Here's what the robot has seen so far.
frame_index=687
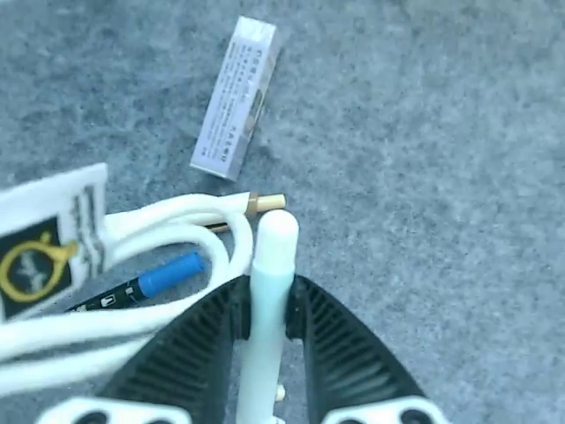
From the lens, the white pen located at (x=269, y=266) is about 12 centimetres away.
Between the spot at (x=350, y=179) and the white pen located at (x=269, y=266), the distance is 6 centimetres.
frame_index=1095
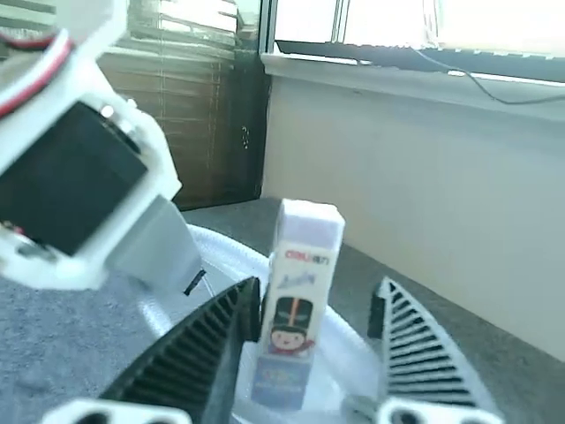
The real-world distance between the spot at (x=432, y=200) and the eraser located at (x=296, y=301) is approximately 43 centimetres.
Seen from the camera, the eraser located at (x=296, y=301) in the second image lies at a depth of 12 centimetres.
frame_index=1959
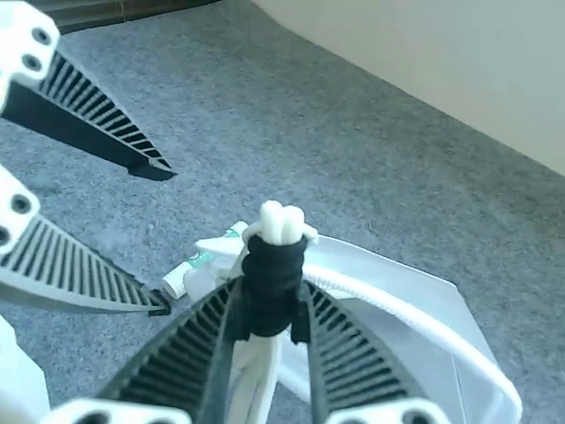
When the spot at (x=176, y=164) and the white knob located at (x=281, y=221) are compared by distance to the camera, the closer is the white knob located at (x=281, y=221).
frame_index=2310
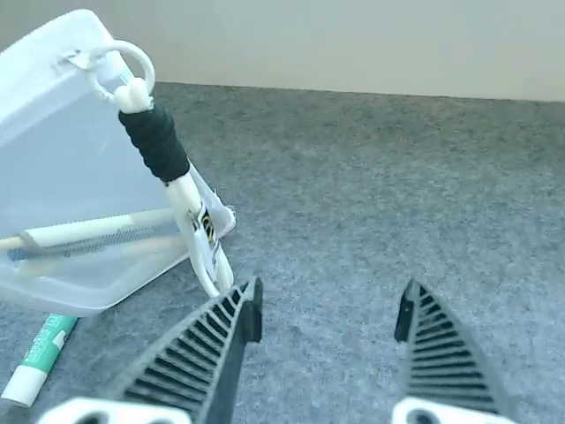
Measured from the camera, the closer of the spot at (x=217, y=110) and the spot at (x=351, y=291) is the spot at (x=351, y=291).
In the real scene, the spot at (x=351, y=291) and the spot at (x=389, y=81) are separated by 28 centimetres, point to point.
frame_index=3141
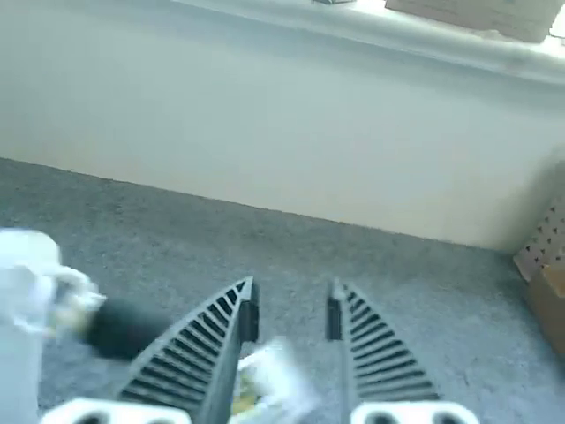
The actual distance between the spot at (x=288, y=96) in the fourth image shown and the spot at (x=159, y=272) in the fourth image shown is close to 28 centimetres.
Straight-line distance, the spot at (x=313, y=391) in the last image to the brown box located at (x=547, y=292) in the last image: 29 centimetres.
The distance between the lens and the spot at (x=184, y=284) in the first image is 17 centimetres.
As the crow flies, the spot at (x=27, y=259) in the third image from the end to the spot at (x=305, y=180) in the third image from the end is 31 centimetres.
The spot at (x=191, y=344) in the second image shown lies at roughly 9 centimetres from the camera.
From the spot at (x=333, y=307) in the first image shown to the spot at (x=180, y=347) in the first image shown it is 4 centimetres.
